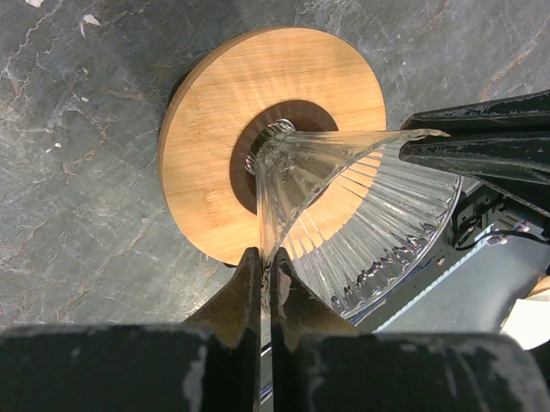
the collar at column 246, row 94 camera depth: 15.3 centimeters
depth offset the point at column 175, row 80 relative to the point at column 302, row 112: 6.0 centimeters
the point at column 277, row 138 range from camera: 16.7 centimeters
the point at column 394, row 34/the point at column 226, row 155 closer to camera: the point at column 226, row 155
